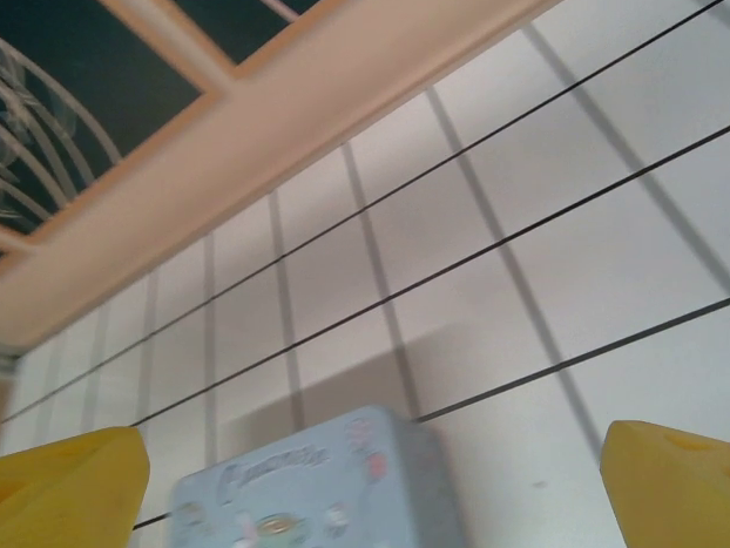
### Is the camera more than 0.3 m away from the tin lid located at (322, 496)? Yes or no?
no

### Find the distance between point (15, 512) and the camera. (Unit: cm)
approx. 6.1 cm

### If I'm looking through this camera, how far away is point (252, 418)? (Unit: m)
approx. 0.396 m

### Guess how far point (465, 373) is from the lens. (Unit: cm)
approx. 31.2 cm

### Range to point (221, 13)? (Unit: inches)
approx. 15.8 in

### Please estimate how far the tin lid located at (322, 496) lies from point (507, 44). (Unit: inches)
approx. 15.8 in

